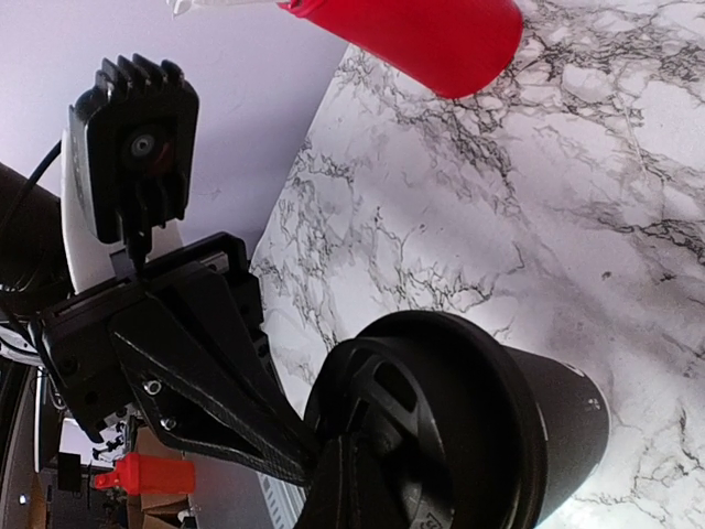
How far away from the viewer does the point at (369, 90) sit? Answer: Depth: 39.3 cm.
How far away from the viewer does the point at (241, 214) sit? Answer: Depth: 61.0 cm.
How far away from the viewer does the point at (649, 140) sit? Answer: Depth: 14.1 cm.
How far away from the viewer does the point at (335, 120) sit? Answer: Depth: 45.1 cm.
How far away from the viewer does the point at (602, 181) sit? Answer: Depth: 16.3 cm.
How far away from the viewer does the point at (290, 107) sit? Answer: Depth: 53.4 cm.
